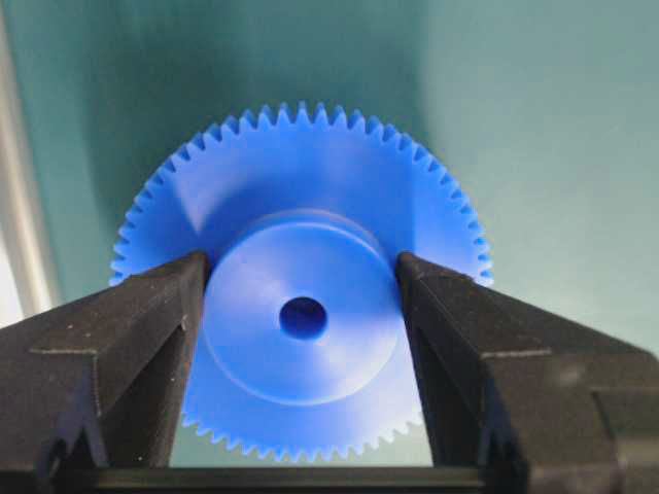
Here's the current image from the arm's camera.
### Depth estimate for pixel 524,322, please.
4.3 in

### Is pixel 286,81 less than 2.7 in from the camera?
No

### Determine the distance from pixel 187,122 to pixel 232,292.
1.9 in

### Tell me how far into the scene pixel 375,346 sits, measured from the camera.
6.1 in

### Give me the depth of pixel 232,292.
6.0 in

